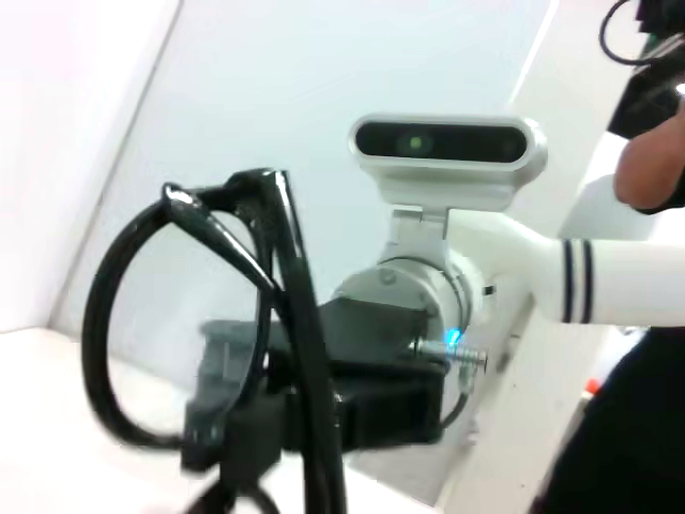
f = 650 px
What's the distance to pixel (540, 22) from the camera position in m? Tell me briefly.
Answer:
It's roughly 0.690 metres from the lens.
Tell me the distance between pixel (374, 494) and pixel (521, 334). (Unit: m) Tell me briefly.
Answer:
Close to 1.168 metres.
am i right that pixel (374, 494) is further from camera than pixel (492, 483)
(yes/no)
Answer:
no
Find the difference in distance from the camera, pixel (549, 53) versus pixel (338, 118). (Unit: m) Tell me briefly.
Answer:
0.904 metres farther.
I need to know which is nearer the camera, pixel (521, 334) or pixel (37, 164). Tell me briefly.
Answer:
Pixel (37, 164) is closer.
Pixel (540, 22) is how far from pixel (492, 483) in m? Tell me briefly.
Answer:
It comes to 1.377 metres.
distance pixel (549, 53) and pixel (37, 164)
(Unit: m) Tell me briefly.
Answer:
About 1.360 metres, straight-line.
